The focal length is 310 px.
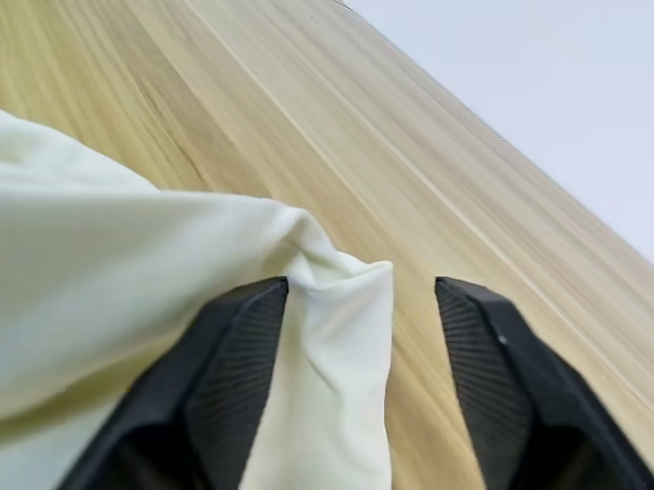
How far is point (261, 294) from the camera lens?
0.08m

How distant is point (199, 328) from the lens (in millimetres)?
64

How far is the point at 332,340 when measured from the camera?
0.392 ft

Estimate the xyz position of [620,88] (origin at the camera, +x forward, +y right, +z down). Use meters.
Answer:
(0.399, 0.378, -0.231)

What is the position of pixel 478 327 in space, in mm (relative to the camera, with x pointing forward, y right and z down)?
(71, 33, 15)

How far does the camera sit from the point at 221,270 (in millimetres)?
85

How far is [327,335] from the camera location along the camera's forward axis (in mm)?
119

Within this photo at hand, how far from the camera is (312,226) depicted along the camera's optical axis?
109mm

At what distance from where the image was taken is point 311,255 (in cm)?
11.2

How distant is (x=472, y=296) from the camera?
76 millimetres

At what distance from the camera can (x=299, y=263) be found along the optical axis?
0.11m
